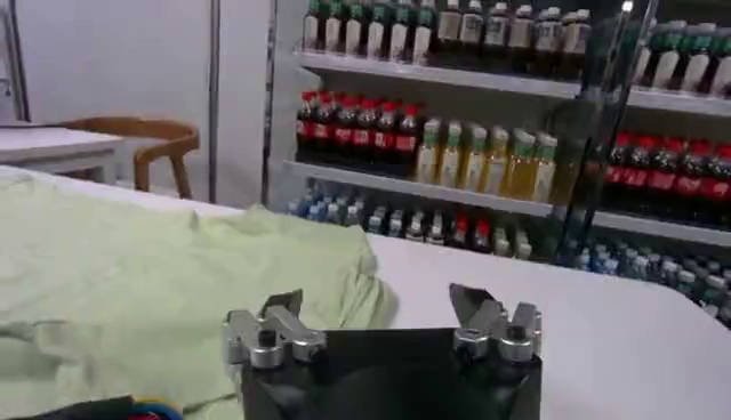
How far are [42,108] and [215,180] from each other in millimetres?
1133

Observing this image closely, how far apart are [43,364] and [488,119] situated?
4.951ft

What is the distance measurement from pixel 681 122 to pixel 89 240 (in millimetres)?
1709

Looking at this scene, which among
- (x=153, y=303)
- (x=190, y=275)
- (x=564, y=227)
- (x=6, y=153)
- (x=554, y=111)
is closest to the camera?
(x=153, y=303)

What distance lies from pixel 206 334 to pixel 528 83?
3.705 feet

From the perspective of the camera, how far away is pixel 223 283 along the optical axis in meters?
0.362

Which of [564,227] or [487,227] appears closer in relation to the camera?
[564,227]

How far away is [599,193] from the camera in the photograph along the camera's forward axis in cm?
106.1

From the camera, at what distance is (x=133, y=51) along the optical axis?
195.9cm

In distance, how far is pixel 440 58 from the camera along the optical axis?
119.4 cm

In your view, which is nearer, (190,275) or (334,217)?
(190,275)

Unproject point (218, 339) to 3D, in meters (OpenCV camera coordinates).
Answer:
(-0.112, 0.091, 0.279)

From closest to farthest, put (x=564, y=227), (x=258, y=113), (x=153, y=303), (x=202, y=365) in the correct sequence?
(x=202, y=365), (x=153, y=303), (x=564, y=227), (x=258, y=113)

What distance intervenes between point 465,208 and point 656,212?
1.911ft

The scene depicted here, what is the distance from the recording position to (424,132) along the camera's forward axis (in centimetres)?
124.5

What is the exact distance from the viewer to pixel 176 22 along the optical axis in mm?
1867

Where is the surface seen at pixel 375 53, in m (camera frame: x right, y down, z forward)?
(0.017, -0.524, 1.204)

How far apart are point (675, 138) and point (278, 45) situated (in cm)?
126.8

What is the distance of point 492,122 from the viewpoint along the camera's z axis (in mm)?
1499

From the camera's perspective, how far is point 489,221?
53.00 inches

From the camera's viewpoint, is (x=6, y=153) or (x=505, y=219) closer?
(x=6, y=153)

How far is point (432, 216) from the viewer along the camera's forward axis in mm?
1419

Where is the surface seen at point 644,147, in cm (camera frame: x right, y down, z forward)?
(81.8, -20.7, 111.4)
